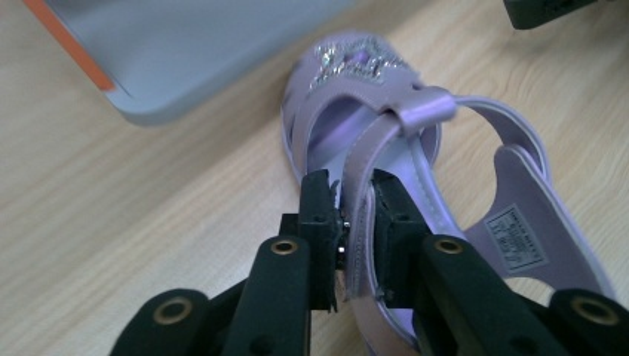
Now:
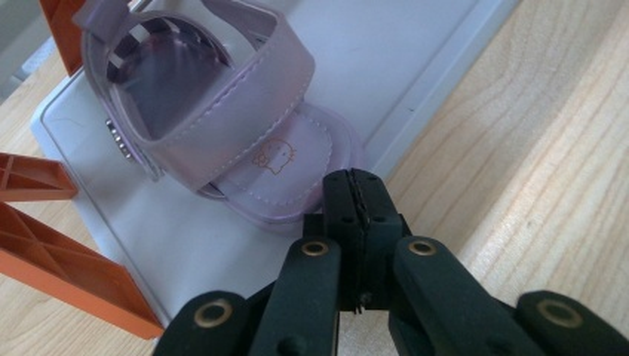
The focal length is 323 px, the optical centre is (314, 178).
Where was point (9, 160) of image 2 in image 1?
out of view
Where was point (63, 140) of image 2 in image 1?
out of view
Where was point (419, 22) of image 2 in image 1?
out of view
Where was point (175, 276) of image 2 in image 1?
[125, 64]
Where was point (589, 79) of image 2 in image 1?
[408, 24]
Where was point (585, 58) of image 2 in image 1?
[410, 14]
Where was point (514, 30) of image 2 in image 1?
out of view
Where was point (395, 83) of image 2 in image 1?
out of view
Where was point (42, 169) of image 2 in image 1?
out of view
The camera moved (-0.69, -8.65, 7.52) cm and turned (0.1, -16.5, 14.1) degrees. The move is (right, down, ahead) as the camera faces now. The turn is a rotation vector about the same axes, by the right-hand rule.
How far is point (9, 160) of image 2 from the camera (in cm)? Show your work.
Same point in image 1: out of view, so can't triangulate
Depth by eye ≈ 16.0 cm
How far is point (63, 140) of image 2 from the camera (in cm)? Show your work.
Same point in image 1: out of view, so can't triangulate
Depth by eye ≈ 21.9 cm
